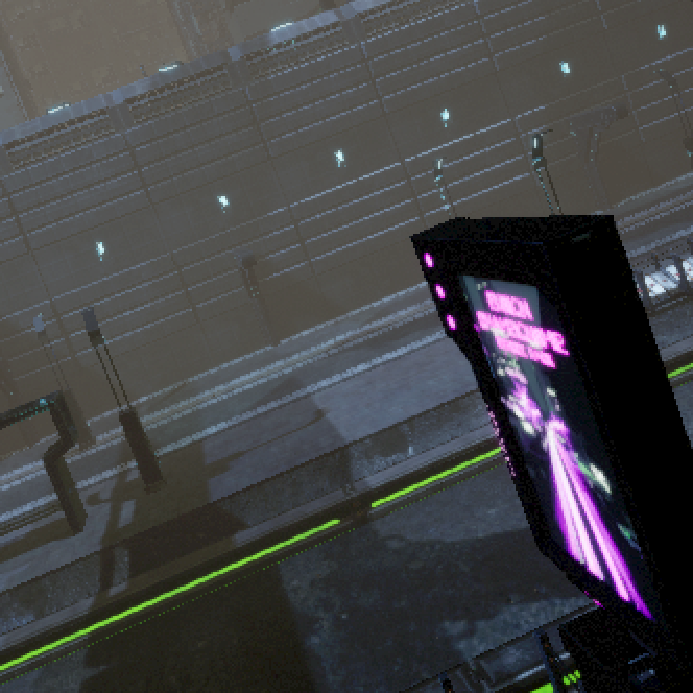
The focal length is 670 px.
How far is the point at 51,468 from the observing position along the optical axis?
1802 centimetres

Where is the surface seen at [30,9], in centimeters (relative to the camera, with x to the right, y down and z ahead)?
(-3172, -3387, 5940)

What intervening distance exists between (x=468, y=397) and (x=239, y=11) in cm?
3223

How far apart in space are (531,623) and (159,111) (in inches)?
1019

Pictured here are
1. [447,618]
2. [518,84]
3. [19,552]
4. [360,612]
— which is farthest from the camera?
[518,84]

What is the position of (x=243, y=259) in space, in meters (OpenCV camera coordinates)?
(-4.44, -3.71, 27.56)

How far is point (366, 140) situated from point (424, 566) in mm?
22591

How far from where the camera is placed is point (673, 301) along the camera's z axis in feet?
66.4

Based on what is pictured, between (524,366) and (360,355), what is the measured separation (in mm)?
19916

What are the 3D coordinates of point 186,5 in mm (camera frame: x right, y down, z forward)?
(-10999, -23637, 42434)

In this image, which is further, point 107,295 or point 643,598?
point 107,295

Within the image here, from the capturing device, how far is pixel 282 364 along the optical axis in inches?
1115

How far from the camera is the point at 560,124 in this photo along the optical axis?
34.1 metres

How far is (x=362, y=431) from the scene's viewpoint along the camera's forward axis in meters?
18.9

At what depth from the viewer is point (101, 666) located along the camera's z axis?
1451 centimetres

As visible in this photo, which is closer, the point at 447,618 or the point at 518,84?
the point at 447,618

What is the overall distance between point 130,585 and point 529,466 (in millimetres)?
12167

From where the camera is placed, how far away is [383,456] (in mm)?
18346

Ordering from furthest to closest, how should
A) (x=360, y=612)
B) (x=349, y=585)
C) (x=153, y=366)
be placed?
(x=153, y=366), (x=349, y=585), (x=360, y=612)

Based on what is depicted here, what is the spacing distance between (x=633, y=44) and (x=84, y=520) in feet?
110

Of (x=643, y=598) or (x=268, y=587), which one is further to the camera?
(x=268, y=587)

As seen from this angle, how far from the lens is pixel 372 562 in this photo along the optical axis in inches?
593

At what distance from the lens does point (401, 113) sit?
32125 mm
